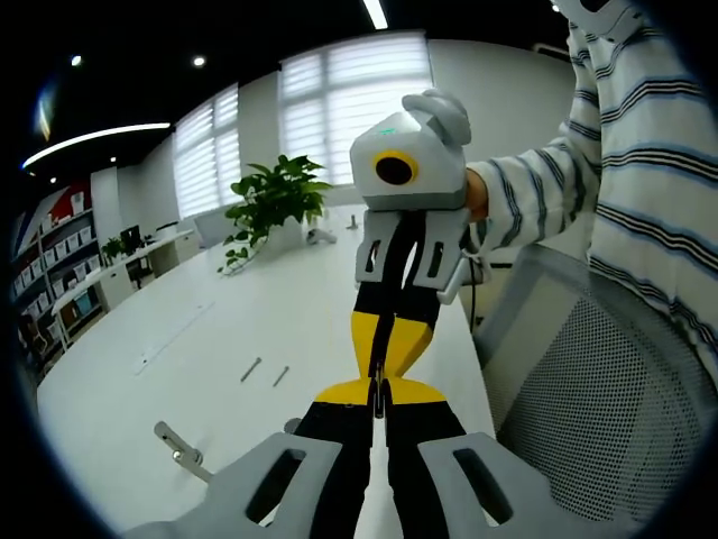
> Give me the depth of the spot at pixel column 518, row 146. Answer in cm. Number only.
179
> Of the spot at pixel column 334, row 332 and the spot at pixel column 384, row 76, is the latter farther from the camera? (yes/no)
Yes
> How far into the scene is the spot at pixel column 215, row 334, counting from the camera (cm)? Number only.
37
> Which is closer to where the photo was taken from, the spot at pixel column 353, row 425 or the spot at pixel column 303, row 317?
spot at pixel column 353, row 425
